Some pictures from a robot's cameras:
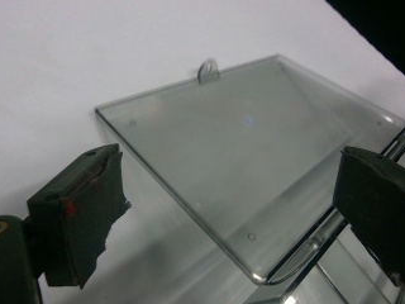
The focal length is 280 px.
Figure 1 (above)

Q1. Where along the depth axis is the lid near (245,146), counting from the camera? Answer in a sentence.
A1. It's 18.8 cm away.

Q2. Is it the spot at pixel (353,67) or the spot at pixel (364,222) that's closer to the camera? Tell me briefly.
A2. Should be the spot at pixel (364,222).

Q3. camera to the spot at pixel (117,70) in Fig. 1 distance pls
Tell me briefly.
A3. Roughly 18.2 cm from the viewpoint.

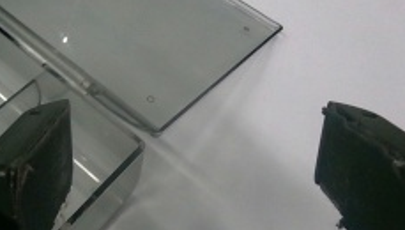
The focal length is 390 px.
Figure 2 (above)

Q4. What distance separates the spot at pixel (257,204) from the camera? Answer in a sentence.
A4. The camera is 17.8 cm from the spot at pixel (257,204).

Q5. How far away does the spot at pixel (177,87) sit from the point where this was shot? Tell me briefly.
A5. Somewhere near 20.1 cm.

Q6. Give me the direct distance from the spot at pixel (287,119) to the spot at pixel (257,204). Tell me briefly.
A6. 4.9 cm or so.

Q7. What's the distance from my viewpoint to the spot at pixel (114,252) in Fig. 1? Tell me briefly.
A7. 12.4 cm.

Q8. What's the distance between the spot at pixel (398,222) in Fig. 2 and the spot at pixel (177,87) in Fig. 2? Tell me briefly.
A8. approx 14.1 cm

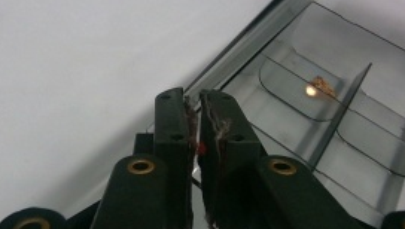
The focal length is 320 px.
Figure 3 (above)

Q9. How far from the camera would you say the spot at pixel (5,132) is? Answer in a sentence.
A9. Its depth is about 16.7 cm.

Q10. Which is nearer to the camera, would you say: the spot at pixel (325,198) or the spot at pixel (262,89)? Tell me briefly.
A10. Closer: the spot at pixel (325,198)

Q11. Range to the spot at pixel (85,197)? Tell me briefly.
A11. Maybe 15.9 cm.

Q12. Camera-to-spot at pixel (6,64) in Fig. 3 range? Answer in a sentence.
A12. I'd say 19.5 cm.

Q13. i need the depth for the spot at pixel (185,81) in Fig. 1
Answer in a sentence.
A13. That's 20.0 cm.

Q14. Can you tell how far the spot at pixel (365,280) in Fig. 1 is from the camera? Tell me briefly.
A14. 16.3 cm or so.

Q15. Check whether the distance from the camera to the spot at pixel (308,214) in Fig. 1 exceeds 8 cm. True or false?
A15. true

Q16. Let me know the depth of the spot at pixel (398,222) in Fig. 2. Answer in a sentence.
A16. It's about 7.3 cm away.

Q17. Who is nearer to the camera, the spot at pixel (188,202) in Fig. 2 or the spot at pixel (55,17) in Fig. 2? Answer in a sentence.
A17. The spot at pixel (188,202) in Fig. 2 is closer.

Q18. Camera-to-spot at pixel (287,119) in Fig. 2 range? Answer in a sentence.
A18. I'd say 20.3 cm.

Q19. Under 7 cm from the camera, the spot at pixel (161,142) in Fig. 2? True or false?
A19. false

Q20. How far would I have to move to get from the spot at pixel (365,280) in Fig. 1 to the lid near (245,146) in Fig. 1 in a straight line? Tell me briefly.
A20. ~10.9 cm

